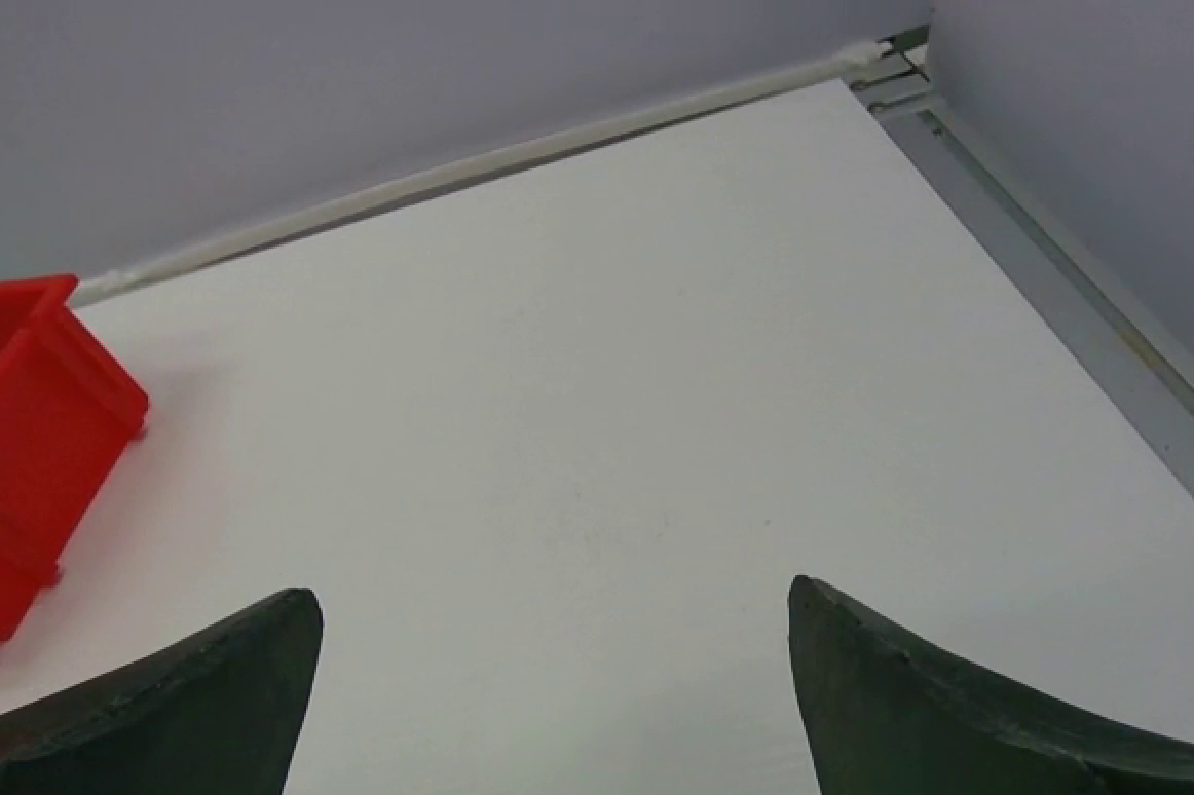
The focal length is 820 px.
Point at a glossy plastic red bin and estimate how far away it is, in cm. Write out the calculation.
Pixel: (29, 411)
Edges: (32, 280), (32, 600)
Size in the image = 600 - 280 = 320 px
Physical size ≈ 15.1 cm
Distance = focal length × physical size / size in the image = 820 × 15.1 / 320 = 38.7 cm
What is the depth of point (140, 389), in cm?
42.7
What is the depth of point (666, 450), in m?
0.340
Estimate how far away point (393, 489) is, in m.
0.361
